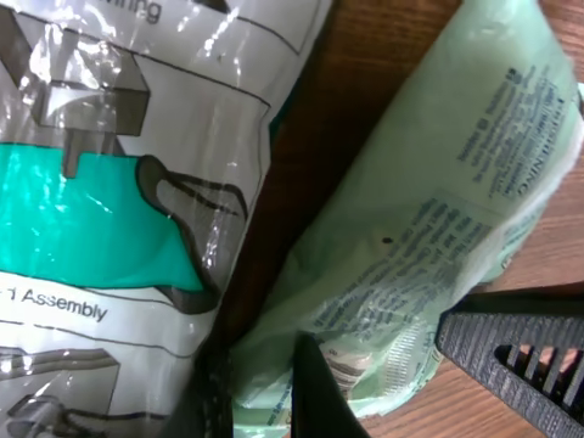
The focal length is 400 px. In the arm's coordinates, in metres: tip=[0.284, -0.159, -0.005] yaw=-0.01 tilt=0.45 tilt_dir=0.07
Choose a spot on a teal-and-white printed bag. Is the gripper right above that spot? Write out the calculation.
Teal-and-white printed bag: at (63, 208)
Going straight down, the gripper lands at: (247, 330)
Offset right in the image ~ -0.035 m
Offset up in the image ~ 0.047 m
Image right, in the arm's axes = (cos(yaw), sin(yaw)) = (cos(-0.01), sin(-0.01)) = (1.000, -0.010)
Image up, in the arm's axes = (-sin(yaw), cos(yaw)) = (0.010, 1.000)
Move = offset right * image right + offset up * image up = -0.035 * (1.000, -0.010) + 0.047 * (0.010, 1.000) = (-0.035, 0.047) m
Goal = tip + move = (0.284, -0.159) + (-0.035, 0.047) = (0.249, -0.112) m
Distance to move = sqrt((-0.035)**2 + 0.047**2) = 0.059 m
Lined up (within 0.02 m)? 0.059 >= 0.02, so no
